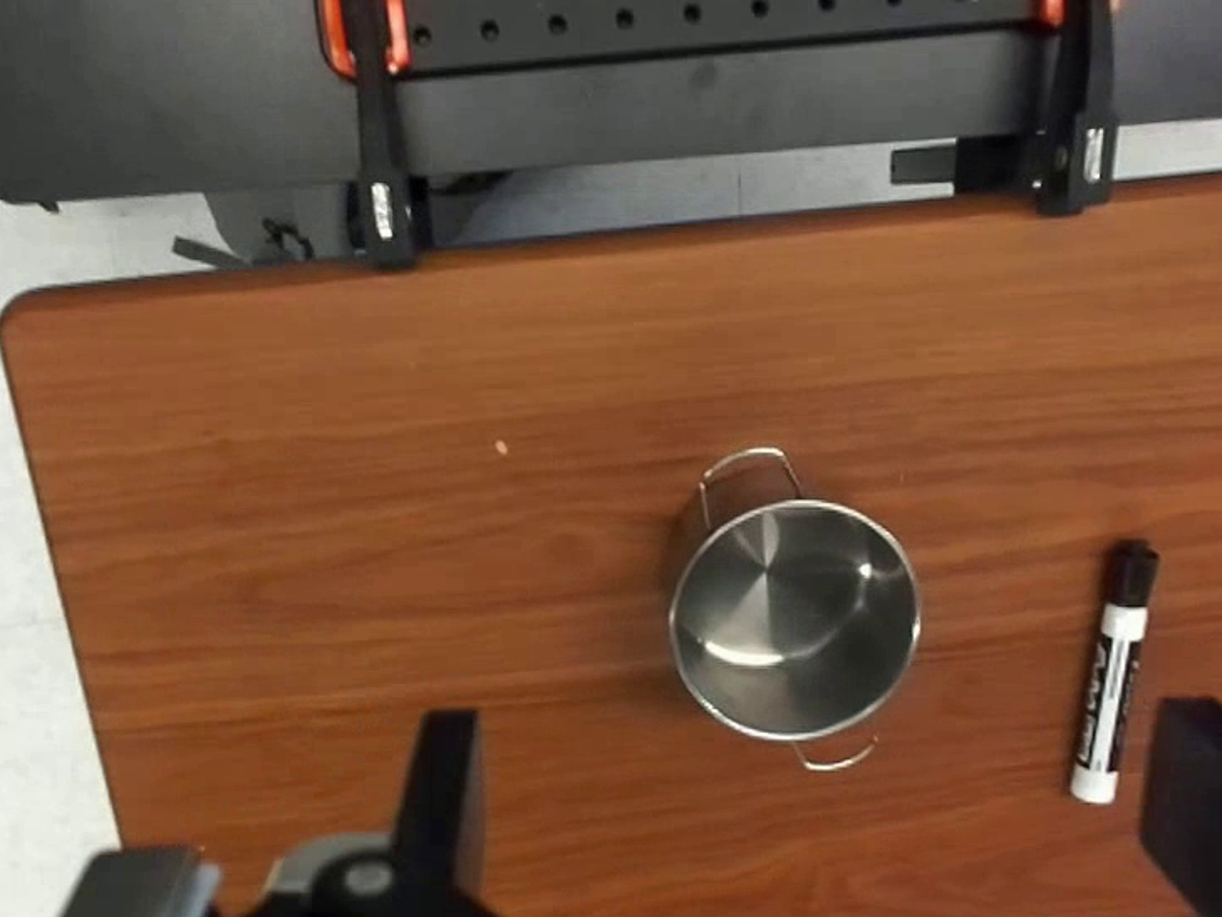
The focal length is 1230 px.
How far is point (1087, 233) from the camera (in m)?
0.491
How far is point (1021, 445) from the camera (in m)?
0.518
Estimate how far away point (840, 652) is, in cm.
52.7
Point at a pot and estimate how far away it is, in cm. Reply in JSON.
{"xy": [795, 626], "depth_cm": 54.0}
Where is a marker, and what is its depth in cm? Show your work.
Position in the image: (1112, 679)
Opposite edges: (1089, 804), (1136, 540)
Apparent span = sqrt((1136 - 1089)^2 + (804 - 540)^2) = 268 px
Actual span: about 12.7 cm
Distance from the camera = focal length * actual span / apparent span = 1230 * 12.7 / 268 = 58.3 cm
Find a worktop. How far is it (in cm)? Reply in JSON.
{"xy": [339, 518], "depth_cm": 51.7}
